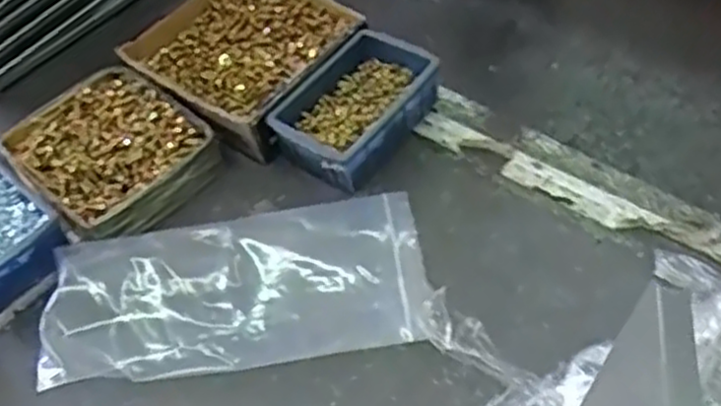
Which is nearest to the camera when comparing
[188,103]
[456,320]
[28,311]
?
[456,320]

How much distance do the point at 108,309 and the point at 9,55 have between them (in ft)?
1.25

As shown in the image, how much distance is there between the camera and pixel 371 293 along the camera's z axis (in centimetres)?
59.1

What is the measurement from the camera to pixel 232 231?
0.66m

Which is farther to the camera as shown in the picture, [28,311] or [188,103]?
[188,103]

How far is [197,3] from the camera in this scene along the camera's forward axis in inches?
32.86

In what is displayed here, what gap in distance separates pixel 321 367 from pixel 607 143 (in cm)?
32.7

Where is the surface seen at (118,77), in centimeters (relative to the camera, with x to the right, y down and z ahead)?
(-24.3, -12.6, 77.0)

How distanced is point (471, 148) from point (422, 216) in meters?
0.09

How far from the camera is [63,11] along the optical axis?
0.87m

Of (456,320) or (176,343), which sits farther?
(176,343)

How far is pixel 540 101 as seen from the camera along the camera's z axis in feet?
2.39

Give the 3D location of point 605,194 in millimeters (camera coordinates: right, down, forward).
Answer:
(205, -7, 643)

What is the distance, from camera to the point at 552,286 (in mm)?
602

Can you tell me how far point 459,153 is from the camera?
27.50 inches

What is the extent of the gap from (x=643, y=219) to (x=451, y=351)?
0.707ft

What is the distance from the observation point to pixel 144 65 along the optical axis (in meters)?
0.79

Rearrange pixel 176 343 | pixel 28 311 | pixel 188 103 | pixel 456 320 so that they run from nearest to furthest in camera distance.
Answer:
pixel 456 320 → pixel 176 343 → pixel 28 311 → pixel 188 103

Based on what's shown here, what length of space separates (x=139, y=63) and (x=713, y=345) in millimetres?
591

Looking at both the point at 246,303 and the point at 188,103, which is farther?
the point at 188,103

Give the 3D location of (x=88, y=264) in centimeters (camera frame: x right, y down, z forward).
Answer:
(-22.5, 5.1, 63.3)

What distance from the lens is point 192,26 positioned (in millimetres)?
827

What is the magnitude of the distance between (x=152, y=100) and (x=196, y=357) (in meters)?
0.28
